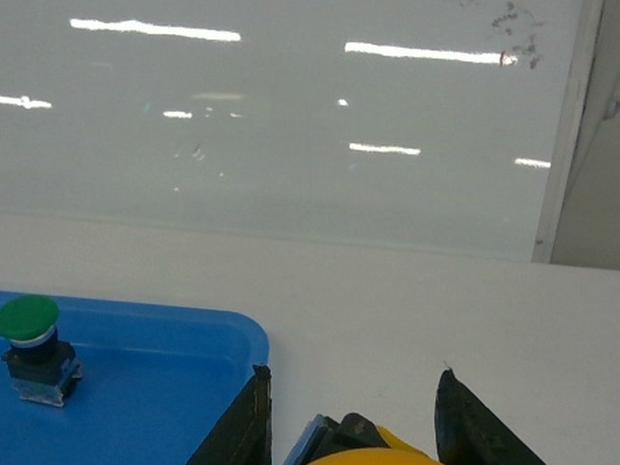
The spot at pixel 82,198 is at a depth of 0.573 metres.
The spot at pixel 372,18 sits 0.526 metres from the camera.
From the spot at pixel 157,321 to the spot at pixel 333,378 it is 0.139 metres.
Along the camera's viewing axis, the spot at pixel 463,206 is 0.567 metres out.
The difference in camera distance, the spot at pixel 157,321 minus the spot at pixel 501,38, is -0.126 metres.
